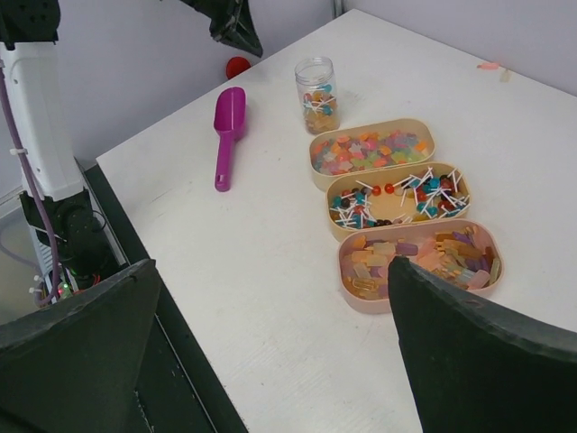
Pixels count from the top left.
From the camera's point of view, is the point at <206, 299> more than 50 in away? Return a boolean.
false
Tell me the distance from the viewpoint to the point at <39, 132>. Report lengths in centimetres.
47.4 cm
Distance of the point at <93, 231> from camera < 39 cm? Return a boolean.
false
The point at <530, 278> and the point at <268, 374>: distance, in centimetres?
34.0 cm
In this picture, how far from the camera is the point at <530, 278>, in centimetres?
48.0 cm
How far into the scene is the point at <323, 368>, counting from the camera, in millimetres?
458 mm
